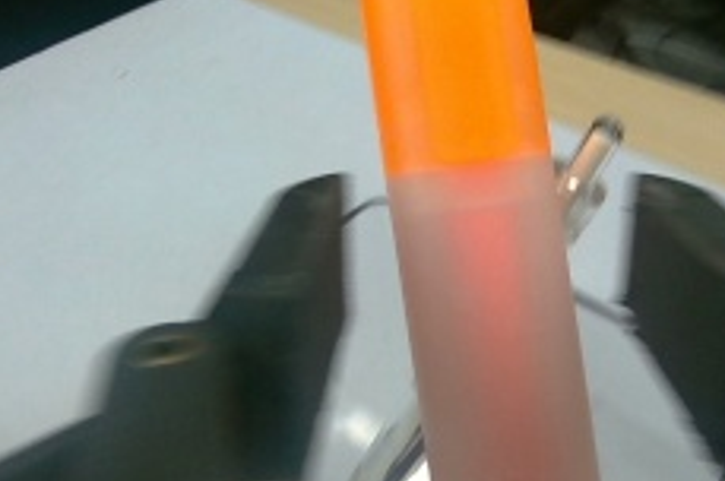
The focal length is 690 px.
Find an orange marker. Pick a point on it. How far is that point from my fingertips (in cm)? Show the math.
Where the fingertips would meet: at (483, 228), depth ≈ 11.2 cm
Orange marker: at (479, 270), depth ≈ 8.7 cm
Ahead = object depth − fingertip depth = 8.7 − 11.2 = -2.5 cm
Right of the fingertips ≈ -0.2 cm
Down from the fingertips ≈ 0.4 cm
Distance = √(ahead² + right² + down²) = √((-2.5)² + (-0.2)² + 0.4²) = 2.5 cm
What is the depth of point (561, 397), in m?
0.089
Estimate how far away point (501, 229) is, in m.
0.088
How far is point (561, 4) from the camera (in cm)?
155.2
